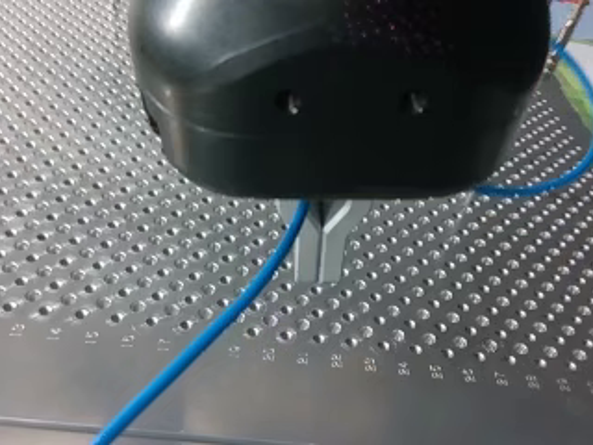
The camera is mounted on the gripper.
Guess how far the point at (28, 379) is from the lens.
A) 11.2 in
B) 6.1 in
A
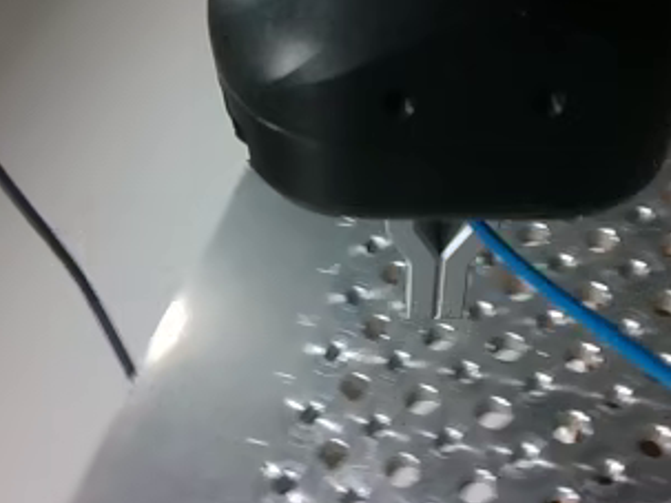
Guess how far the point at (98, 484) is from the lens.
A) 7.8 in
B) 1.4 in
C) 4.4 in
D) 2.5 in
A
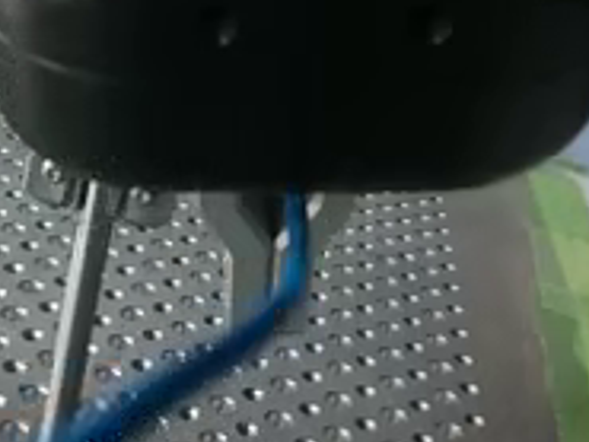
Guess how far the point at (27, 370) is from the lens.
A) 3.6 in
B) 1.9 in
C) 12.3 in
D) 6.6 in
C
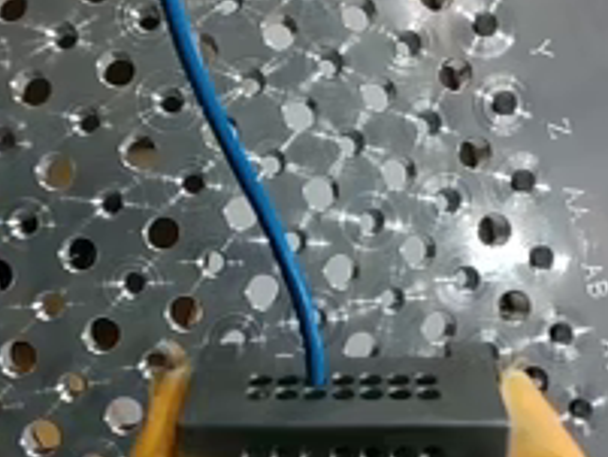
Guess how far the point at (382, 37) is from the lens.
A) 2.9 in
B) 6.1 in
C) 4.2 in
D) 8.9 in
D
